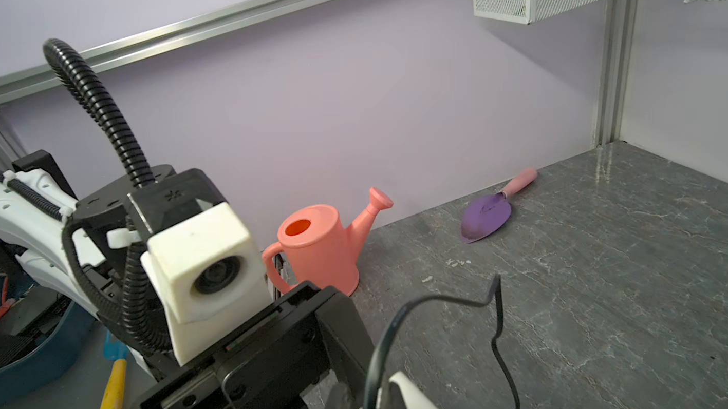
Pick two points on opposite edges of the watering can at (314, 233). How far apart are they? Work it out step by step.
Actual size ≈ 12.4 cm
Edges: (284, 221), (359, 253)
Apparent size = sqrt((359 - 284)^2 + (253 - 221)^2) = 82 px
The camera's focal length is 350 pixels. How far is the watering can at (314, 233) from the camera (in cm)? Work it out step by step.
Distance from the camera = focal length * actual size / apparent size = 350 * 12.4 / 82 = 52.9 cm
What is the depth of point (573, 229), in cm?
52.9
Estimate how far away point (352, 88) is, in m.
0.59
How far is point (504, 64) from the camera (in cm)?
62.6
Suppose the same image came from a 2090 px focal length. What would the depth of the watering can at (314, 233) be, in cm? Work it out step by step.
Distance from the camera = focal length * actual size / apparent size = 2090 * 12.4 / 82 = 316.0 cm
